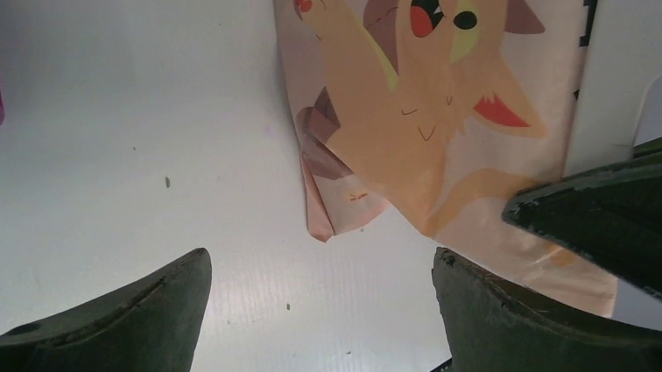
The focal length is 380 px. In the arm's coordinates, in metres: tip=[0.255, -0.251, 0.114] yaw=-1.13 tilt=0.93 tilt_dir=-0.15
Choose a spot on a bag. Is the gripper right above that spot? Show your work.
Bag: pixel (433, 82)
Where the gripper would land: (219, 220)
Gap right in the image ≈ 0.057 m
Gap up in the image ≈ 0.072 m
Image right, in the arm's axes = (cos(yaw), sin(yaw)) = (cos(-1.13), sin(-1.13)) = (0.427, -0.904)
Image up, in the arm's axes = (-sin(yaw), cos(yaw)) = (0.904, 0.427)
Move = gap right × image right + gap up × image up = 0.057 × (0.427, -0.904) + 0.072 × (0.904, 0.427) = (0.089, -0.021) m
Goal = tip + move = (0.255, -0.251) + (0.089, -0.021) = (0.344, -0.272) m
Length of the move = √(0.089² + (-0.021)²) = 0.091 m
Lined up (within 0.02 m)? 0.091 ≥ 0.02, so no
